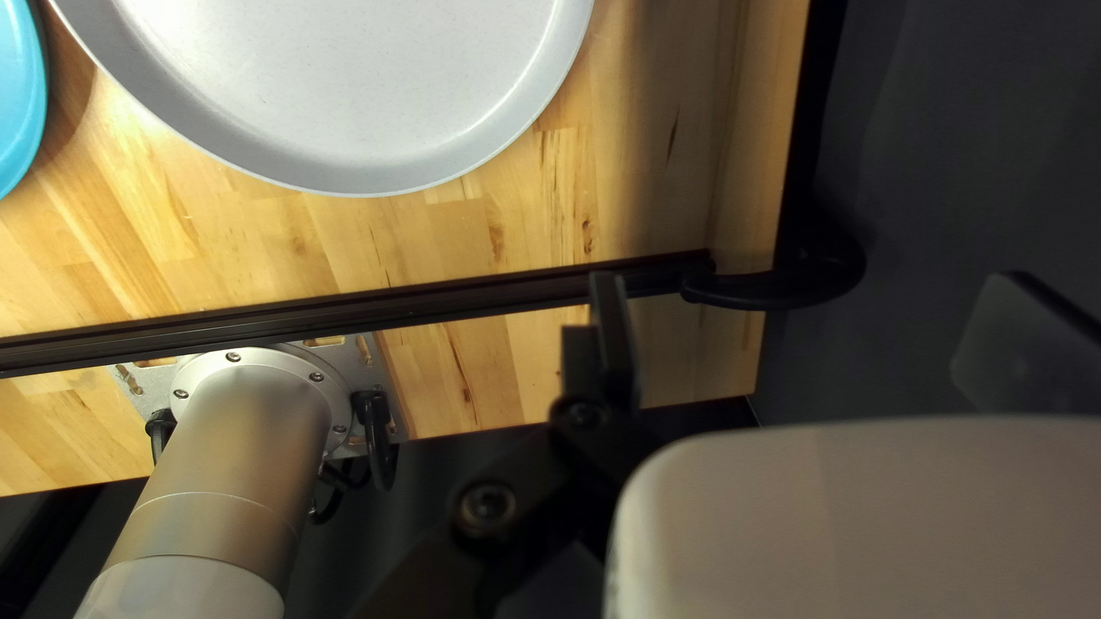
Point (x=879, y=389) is 4.1 centimeters above the table.
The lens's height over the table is 34.0 centimeters.
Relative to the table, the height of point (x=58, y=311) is 0.0 centimeters.
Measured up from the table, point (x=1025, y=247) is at 9.3 centimeters.
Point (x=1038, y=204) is 8.9 centimeters above the table.
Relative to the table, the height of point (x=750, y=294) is 4.5 centimeters.
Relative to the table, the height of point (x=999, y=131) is 5.2 centimeters.
